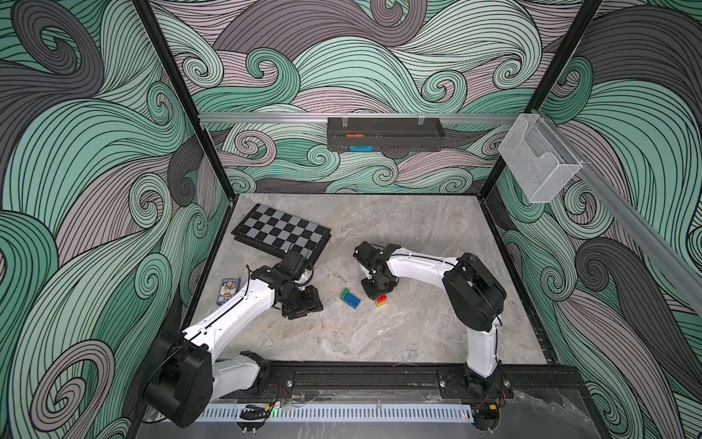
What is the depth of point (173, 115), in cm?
87.1
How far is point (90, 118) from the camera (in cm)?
58.9
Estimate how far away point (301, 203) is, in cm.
121.4
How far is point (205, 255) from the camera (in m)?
1.070
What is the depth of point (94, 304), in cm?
59.4
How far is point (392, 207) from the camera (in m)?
1.195
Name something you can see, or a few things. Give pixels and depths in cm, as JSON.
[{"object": "white slotted cable duct", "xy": [433, 412], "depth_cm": 71.1}, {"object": "black base rail", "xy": [294, 382], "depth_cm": 75.6}, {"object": "black grey chessboard", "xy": [286, 236], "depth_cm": 103.5}]
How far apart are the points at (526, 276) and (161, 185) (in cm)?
129.5
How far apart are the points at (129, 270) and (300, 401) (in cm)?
57.1
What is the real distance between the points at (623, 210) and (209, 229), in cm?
130.6
